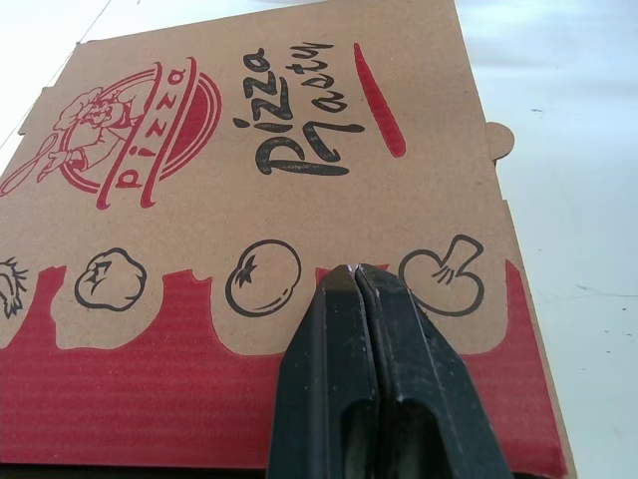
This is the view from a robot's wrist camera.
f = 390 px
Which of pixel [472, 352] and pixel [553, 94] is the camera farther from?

pixel [553, 94]

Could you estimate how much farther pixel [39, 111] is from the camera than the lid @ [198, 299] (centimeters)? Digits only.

7.7

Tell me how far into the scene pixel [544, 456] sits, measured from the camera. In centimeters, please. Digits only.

7.5

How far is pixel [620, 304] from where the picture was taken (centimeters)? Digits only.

13.5

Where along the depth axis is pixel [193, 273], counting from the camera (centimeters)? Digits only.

11.3

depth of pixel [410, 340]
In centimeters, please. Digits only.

6.5

